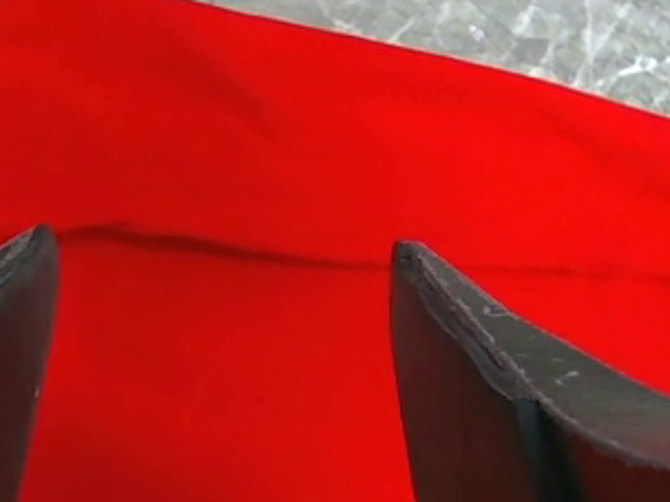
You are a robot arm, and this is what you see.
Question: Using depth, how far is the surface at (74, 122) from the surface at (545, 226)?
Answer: Straight line: 8.4 inches.

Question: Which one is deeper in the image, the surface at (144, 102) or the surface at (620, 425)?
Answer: That would be the surface at (144, 102).

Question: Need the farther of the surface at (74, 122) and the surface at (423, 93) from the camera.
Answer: The surface at (423, 93) is deeper.

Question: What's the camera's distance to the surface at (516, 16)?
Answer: Roughly 16.0 inches from the viewpoint.

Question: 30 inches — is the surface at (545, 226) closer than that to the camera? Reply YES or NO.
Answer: YES

